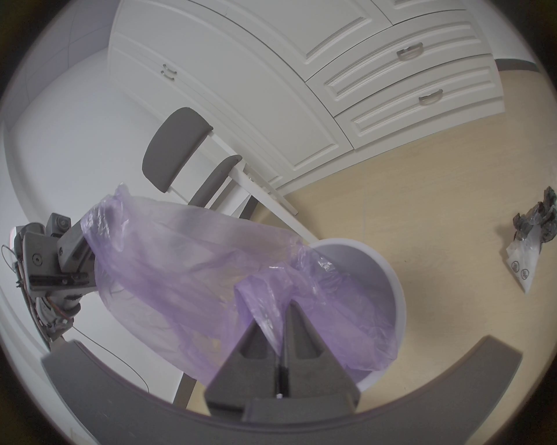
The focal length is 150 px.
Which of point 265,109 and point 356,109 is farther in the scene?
point 265,109

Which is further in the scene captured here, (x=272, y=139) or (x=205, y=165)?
(x=205, y=165)

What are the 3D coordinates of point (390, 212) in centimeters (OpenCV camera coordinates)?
(36.2, -3.5, 41.7)

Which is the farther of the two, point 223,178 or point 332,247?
point 223,178

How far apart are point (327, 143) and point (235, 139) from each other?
509 millimetres

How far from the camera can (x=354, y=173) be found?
0.657 m

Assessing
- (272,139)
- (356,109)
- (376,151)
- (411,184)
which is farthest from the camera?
(272,139)

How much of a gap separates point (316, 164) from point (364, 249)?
0.693 m

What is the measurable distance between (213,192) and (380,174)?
2.032ft

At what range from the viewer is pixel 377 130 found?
1.629ft

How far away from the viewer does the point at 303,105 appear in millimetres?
528

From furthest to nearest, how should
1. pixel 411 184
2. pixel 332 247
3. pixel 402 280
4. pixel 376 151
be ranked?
pixel 376 151 → pixel 411 184 → pixel 402 280 → pixel 332 247

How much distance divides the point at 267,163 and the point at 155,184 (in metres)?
0.620

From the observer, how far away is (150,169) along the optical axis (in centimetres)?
54.5

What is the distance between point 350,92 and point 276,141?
1.382ft

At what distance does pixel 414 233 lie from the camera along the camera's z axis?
0.322 meters

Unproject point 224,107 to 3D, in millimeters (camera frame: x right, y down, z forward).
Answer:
(-271, -585, 624)

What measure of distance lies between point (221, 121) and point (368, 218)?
856mm

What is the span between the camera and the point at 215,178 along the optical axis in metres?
0.298

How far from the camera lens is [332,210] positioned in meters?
0.636

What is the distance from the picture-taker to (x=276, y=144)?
29.18 inches

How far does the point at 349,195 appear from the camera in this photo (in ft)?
1.990

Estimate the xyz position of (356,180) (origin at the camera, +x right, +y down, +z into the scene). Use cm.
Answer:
(35.7, -19.6, 62.3)
